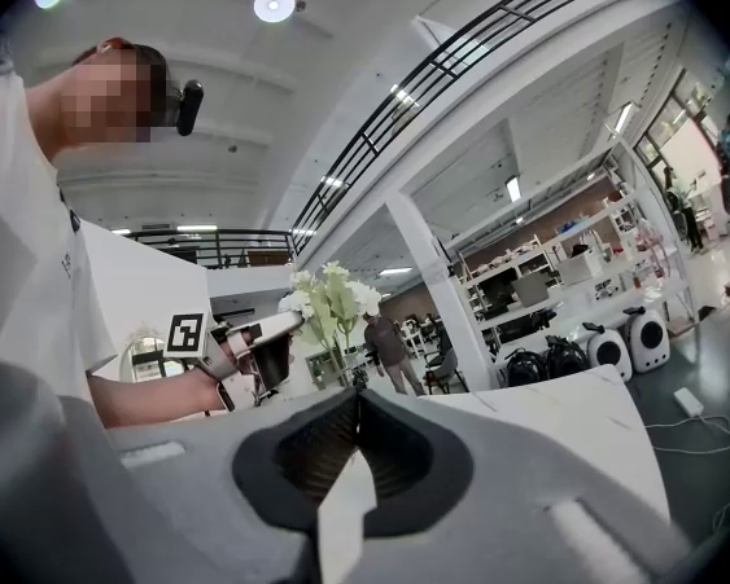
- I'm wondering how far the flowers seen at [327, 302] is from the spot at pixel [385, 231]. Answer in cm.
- 310 centimeters
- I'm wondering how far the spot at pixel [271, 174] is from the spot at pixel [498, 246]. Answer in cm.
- 655 centimeters
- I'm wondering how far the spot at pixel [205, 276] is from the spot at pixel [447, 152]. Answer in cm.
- 248 centimeters
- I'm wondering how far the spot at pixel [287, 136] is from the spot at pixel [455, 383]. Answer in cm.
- 578 centimeters
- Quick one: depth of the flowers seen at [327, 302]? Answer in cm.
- 27 centimeters
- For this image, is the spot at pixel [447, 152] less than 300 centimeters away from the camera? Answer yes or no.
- Yes
